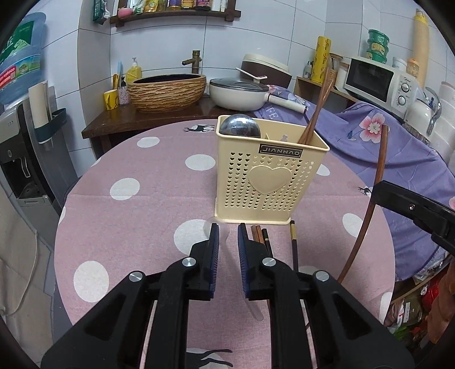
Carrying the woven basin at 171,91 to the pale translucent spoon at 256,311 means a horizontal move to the right in the frame.
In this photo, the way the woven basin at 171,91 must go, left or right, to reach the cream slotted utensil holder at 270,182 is right.
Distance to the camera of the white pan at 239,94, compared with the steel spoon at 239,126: farther.
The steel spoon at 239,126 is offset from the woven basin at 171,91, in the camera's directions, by 23.5 cm right, 30.0 cm down and 41.0 cm back.
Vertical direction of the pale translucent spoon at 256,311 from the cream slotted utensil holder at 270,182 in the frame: down
